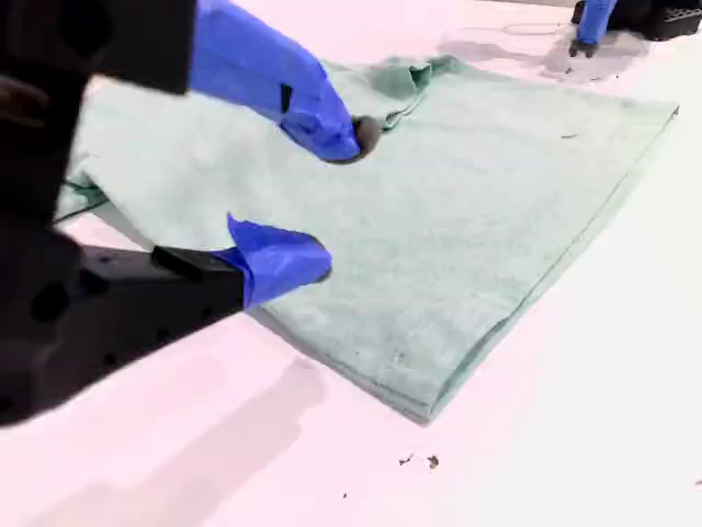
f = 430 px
Query: how far away is the surface at 483,429 from the camera in this shot
Give it in meters.
Result: 0.110 m.
Query: What's the camera depth reading for the surface at 621,401? Give it in meters.
Result: 0.114 m.
Query: For the log: distance between the surface at 635,392 and the surface at 126,383? Give it in meters.
Result: 0.143 m.
Query: Give me the range from the camera to the surface at 513,435. Give it in meters.
Result: 0.109 m.
Query: which is deeper the surface at 315,446 or the surface at 661,306
Result: The surface at 661,306.
Query: Does the surface at 126,383 fall at a range of less than 0.073 m from the camera? Return a boolean.
Result: False
Query: What distance separates the surface at 635,392 from the camera? Give it in meters.
Result: 0.115 m.
